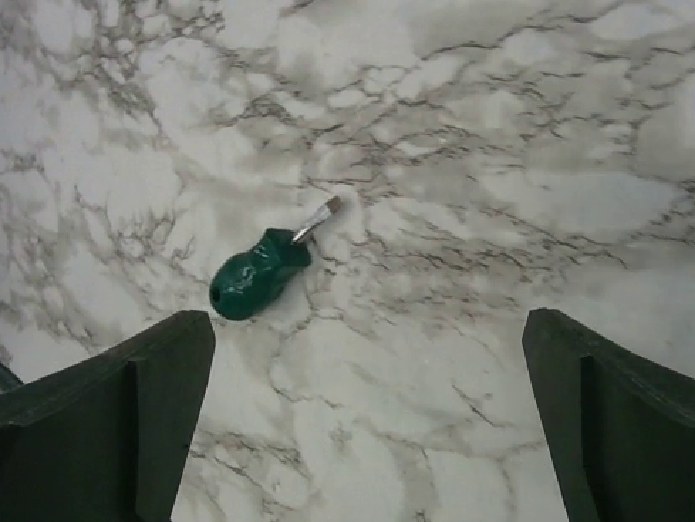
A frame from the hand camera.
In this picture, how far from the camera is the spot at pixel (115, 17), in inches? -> 16.4
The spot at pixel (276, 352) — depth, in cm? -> 33.0
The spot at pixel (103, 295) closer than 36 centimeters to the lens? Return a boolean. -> false
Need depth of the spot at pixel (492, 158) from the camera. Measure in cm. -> 22.9
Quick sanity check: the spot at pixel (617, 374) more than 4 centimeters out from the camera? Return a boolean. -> true
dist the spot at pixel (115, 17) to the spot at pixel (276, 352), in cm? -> 27.8
